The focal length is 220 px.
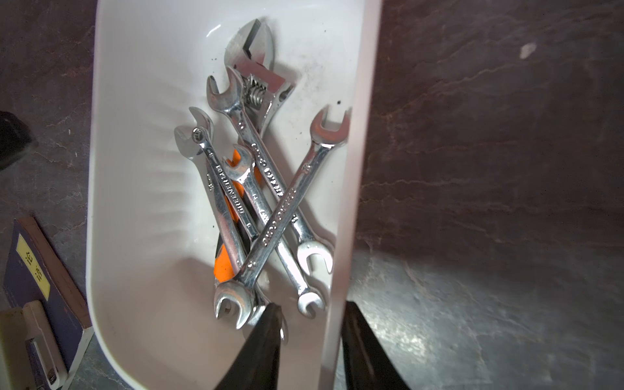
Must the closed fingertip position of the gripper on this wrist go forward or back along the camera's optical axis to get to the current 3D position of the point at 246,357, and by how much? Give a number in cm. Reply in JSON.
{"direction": "back", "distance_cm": 2.9}

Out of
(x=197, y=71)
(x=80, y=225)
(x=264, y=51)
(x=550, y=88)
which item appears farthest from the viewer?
(x=80, y=225)

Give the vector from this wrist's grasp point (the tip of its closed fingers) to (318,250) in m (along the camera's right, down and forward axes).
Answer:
(0.006, -0.014, 0.051)

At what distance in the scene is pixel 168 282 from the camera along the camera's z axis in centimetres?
17.8

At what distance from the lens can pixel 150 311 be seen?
0.16 metres

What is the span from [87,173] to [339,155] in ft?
0.98

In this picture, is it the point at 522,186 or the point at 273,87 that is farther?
the point at 273,87

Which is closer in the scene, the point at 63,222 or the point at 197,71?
the point at 197,71

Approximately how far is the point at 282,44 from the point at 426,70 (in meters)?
0.10

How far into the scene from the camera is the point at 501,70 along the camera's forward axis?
0.11 metres

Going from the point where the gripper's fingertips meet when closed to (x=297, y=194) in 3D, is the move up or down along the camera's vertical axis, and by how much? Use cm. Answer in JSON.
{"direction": "up", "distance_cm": 5.0}

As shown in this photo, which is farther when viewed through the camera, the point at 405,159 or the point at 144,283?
the point at 144,283

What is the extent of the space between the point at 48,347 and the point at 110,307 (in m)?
0.24

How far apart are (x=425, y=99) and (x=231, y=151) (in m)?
0.13

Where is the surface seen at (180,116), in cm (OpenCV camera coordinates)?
(-10.2, -5.7, 17.6)

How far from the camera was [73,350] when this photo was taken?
0.26 metres

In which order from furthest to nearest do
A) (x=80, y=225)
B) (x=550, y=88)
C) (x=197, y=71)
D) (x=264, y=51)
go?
1. (x=80, y=225)
2. (x=197, y=71)
3. (x=264, y=51)
4. (x=550, y=88)

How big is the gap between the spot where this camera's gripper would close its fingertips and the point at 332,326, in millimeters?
15

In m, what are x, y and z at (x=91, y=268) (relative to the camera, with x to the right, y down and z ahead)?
(-0.139, 0.046, 0.141)

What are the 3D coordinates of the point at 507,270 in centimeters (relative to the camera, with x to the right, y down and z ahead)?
(10.6, 3.9, 11.6)

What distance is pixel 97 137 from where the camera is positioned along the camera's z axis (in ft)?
0.45

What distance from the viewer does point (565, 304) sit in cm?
10.8

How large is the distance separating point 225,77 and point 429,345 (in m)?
0.22

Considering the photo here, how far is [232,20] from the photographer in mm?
167

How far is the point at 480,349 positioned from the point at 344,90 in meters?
0.16

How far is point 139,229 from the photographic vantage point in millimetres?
163

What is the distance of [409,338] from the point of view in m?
0.13
